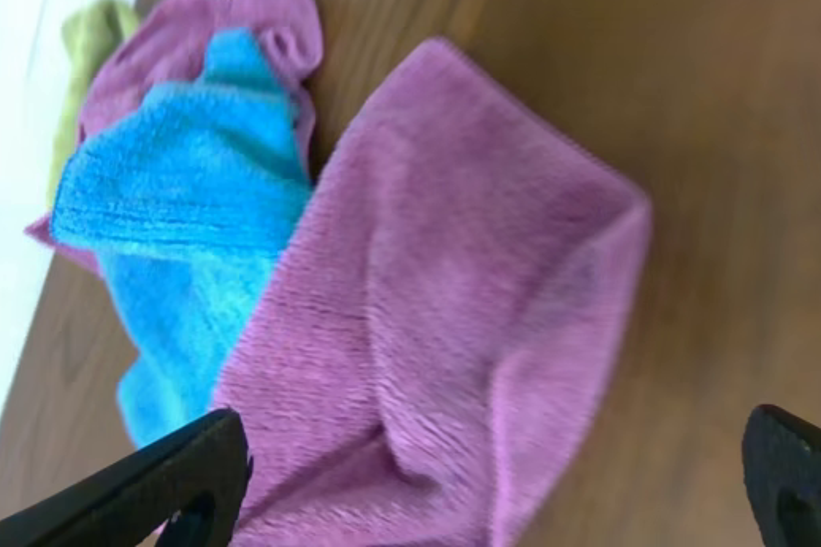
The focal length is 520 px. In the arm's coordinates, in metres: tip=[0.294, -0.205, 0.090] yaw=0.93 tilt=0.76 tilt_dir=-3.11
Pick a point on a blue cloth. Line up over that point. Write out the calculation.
Blue cloth: at (184, 192)
Going straight down, the gripper lands at: (636, 394)
Error right in the picture ~ -0.158 m
Error up in the picture ~ 0.075 m
Picture right, in the arm's axes = (cos(yaw), sin(yaw)) = (cos(0.93), sin(0.93)) = (0.598, 0.802)
Picture up, in the arm's axes = (-sin(yaw), cos(yaw)) = (-0.802, 0.598)
Move = error right * picture right + error up * picture up = -0.158 * (0.598, 0.802) + 0.075 * (-0.802, 0.598) = (-0.155, -0.082) m
Target = tip + move = (0.294, -0.205) + (-0.155, -0.082) = (0.139, -0.287) m
Distance to move = sqrt((-0.155)**2 + (-0.082)**2) = 0.175 m
Already lined up (within 0.02 m)? 0.175 >= 0.02, so no
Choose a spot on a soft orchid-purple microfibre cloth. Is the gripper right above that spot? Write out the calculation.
Soft orchid-purple microfibre cloth: at (414, 379)
Going straight down, the gripper lands at: (636, 394)
Error right in the picture ~ -0.072 m
Error up in the picture ~ 0.004 m
Picture right, in the arm's axes = (cos(yaw), sin(yaw)) = (cos(0.93), sin(0.93)) = (0.598, 0.802)
Picture up, in the arm's axes = (-sin(yaw), cos(yaw)) = (-0.802, 0.598)
Move = error right * picture right + error up * picture up = -0.072 * (0.598, 0.802) + 0.004 * (-0.802, 0.598) = (-0.046, -0.055) m
Target = tip + move = (0.294, -0.205) + (-0.046, -0.055) = (0.248, -0.260) m
Distance to move = sqrt((-0.046)**2 + (-0.055)**2) = 0.072 m
Lined up (within 0.02 m)? 0.072 >= 0.02, so no
